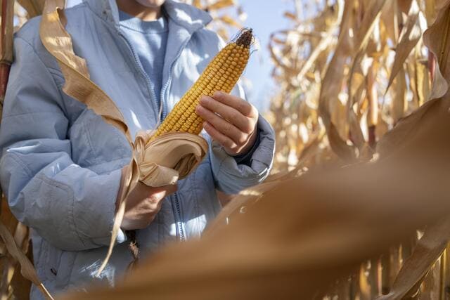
Looking at the picture, what's the actual width of the corn cob? I need it in mm. Answer in JSON.
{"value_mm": 39}
Estimate the camera's range to the corn cob. I need it in mm. Answer in JSON.
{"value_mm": 1030}
